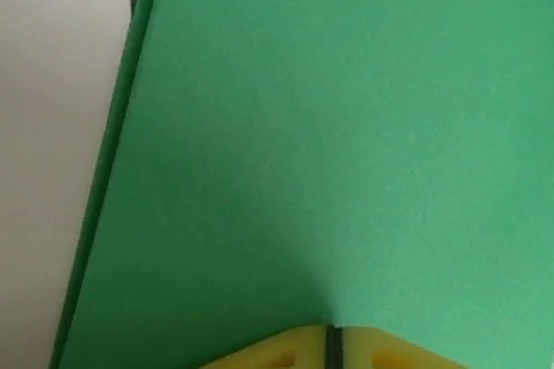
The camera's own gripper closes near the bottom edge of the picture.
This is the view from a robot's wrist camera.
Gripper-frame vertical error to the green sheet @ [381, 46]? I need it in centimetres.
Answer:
up 4.0
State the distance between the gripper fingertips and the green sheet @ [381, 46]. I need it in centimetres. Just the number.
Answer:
4.4
